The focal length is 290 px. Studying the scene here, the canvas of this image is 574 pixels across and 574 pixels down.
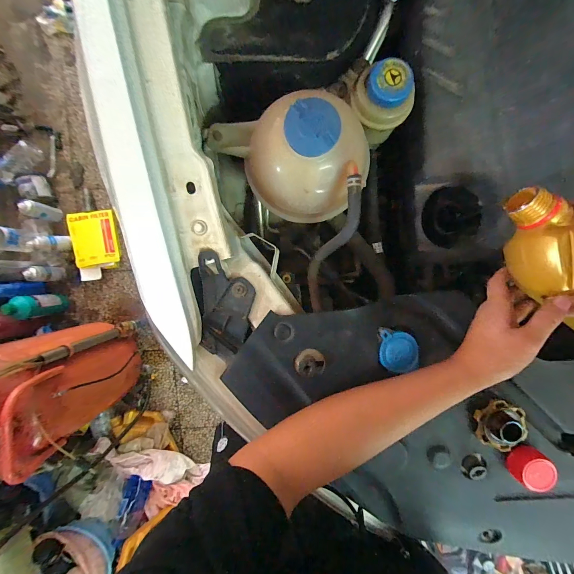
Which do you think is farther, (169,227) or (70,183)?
(70,183)

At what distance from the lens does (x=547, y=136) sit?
0.396 metres

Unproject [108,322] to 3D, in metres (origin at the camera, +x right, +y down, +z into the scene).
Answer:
(-0.856, 0.169, 1.371)

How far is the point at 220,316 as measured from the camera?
0.352m

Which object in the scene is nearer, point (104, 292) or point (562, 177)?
point (562, 177)

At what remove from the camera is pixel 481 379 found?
30.9 centimetres

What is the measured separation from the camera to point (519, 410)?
363mm

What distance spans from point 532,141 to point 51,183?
171.0 cm

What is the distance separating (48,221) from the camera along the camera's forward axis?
125.3 centimetres

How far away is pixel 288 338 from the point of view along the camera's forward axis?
35.4 centimetres

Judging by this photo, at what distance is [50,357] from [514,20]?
1299 mm

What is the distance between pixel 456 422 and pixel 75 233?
1540 millimetres

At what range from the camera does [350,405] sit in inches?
12.75

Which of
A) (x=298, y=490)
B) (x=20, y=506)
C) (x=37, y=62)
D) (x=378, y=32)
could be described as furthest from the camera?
(x=37, y=62)

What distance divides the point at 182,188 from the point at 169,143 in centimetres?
4.8

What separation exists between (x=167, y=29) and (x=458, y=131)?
397 millimetres

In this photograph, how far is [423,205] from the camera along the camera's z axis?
45.6cm

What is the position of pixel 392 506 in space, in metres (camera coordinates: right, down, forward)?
(0.145, 0.302, 0.392)

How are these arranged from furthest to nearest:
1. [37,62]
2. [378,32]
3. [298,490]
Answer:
[37,62] > [378,32] > [298,490]

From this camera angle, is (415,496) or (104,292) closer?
(415,496)

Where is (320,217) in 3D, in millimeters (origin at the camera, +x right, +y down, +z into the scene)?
(46, -94, 387)

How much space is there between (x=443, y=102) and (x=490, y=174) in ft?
0.407

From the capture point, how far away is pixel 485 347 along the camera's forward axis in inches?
12.51
